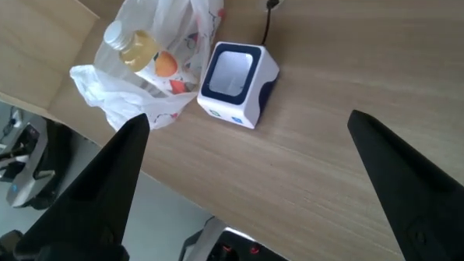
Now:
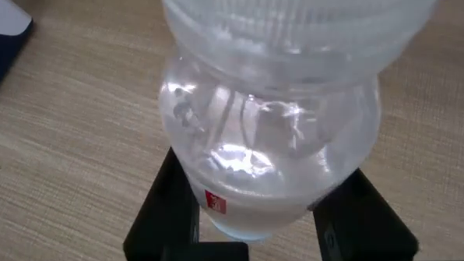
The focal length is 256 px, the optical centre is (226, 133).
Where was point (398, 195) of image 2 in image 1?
out of view
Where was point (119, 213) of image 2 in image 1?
[349, 204]
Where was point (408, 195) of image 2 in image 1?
out of view
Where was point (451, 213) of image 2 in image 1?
out of view
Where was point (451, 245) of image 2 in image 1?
out of view
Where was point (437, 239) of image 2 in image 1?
out of view
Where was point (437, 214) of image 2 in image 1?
out of view
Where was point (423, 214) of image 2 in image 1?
out of view
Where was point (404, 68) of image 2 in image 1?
out of view
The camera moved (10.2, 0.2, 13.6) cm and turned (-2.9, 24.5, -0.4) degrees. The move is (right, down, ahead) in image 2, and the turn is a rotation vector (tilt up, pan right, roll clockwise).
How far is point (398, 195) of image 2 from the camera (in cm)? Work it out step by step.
Match in image 1: out of view, so can't triangulate
Depth ≈ 22.8 cm
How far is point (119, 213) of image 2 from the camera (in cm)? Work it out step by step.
Match in image 1: (349, 204)
Lens distortion: small
With the camera's turn undone = (349, 204) rotated by (2.9, -24.5, 0.4) degrees = (230, 184)
Parallax in x = 230 − 119 = 111 px
Pixels from centre = 230 − 226 = 4 px
Depth = (focal length × move right − pixels from centre × move ahead) / parallax = (256 × 10.2 − 4 × 13.6) / 111 = (2611.2 − 54.4) / 111 = 2556.8 / 111 = 23.0 cm
